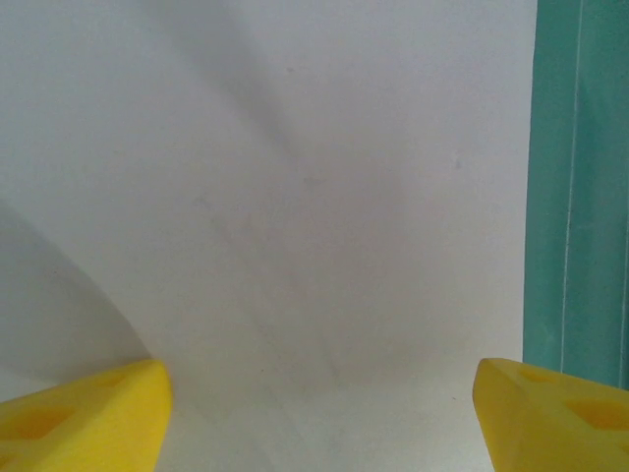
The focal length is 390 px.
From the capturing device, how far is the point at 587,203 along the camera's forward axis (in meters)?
0.113

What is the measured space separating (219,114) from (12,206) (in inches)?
1.90

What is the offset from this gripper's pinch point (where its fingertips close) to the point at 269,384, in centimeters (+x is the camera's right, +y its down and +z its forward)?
(-1.3, 0.3, 0.5)

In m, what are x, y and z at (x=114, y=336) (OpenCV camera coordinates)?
(-0.047, 0.024, 0.089)

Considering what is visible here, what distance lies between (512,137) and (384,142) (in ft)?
0.124

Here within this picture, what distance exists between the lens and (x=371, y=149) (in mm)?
98

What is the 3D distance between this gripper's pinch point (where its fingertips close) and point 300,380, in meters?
0.009

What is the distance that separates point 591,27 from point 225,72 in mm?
102

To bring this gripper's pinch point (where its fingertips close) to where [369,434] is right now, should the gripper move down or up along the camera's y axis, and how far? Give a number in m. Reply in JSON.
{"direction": "down", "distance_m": 0.020}

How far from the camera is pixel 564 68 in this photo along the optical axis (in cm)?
10.7

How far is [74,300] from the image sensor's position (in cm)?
8.6

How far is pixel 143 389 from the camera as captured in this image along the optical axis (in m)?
0.081

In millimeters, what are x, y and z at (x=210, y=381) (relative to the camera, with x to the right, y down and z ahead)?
(-26, 36, 95)

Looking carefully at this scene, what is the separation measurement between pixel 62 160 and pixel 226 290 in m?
0.046

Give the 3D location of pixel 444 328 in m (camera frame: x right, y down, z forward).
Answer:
(0.036, 0.026, 0.108)

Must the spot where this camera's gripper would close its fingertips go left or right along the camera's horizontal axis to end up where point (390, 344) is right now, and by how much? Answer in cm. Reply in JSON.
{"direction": "right", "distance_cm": 1.9}

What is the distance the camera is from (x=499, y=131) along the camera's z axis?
0.105 meters

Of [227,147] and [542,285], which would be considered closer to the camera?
[227,147]

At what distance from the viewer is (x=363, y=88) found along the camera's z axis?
0.095 m

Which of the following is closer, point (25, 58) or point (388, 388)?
point (25, 58)

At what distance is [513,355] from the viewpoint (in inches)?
4.49

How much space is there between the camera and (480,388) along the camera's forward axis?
0.091 m

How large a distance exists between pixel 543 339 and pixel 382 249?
60 millimetres
